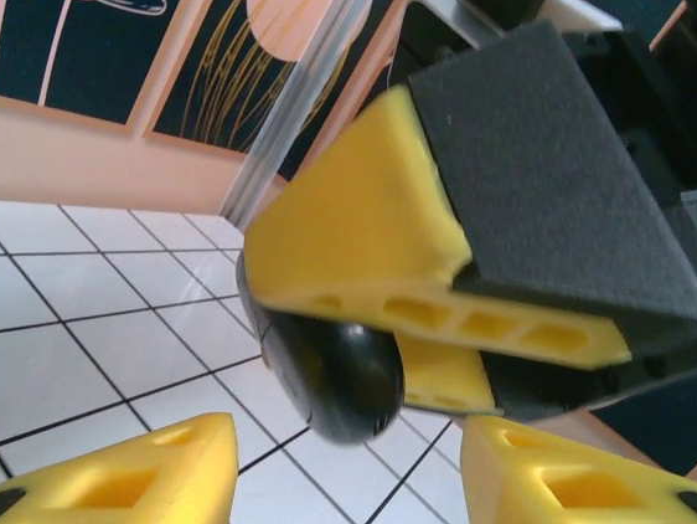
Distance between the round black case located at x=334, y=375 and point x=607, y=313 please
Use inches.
It's about 1.8 in.
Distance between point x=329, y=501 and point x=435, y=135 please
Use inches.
It's about 16.4 in.
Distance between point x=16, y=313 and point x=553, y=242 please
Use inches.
It's about 18.1 in.
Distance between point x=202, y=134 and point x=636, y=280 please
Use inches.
It's about 28.8 in.
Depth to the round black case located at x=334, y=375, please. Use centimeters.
The round black case located at x=334, y=375 sits about 9.0 cm away.
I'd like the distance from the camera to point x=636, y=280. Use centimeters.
Roughly 6.5 cm from the viewpoint.
